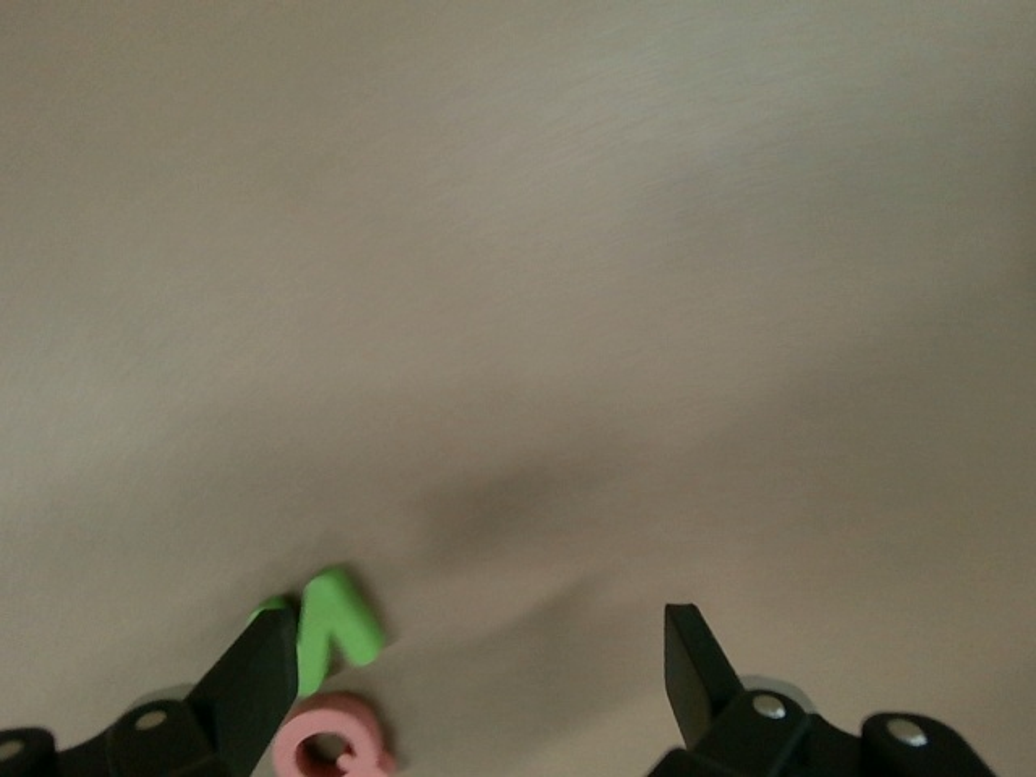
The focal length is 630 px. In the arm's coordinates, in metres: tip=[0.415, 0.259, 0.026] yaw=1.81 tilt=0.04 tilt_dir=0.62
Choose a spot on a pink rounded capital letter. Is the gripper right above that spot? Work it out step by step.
Pink rounded capital letter: pixel (340, 716)
Going straight down, the gripper lands at: (484, 566)
Gap right in the image ~ -0.045 m
Gap up in the image ~ -0.044 m
Image right, in the arm's axes = (cos(yaw), sin(yaw)) = (cos(1.81), sin(1.81)) = (-0.237, 0.972)
Image up, in the arm's axes = (-sin(yaw), cos(yaw)) = (-0.972, -0.237)
Move = gap right * image right + gap up * image up = -0.045 * (-0.237, 0.972) + (-0.044) * (-0.972, -0.237) = (0.053, -0.033) m
Goal = tip + move = (0.415, 0.259) + (0.053, -0.033) = (0.468, 0.226) m
Distance to move = sqrt(0.053**2 + (-0.033)**2) = 0.062 m
Lined up (within 0.02 m)? 0.062 >= 0.02, so no
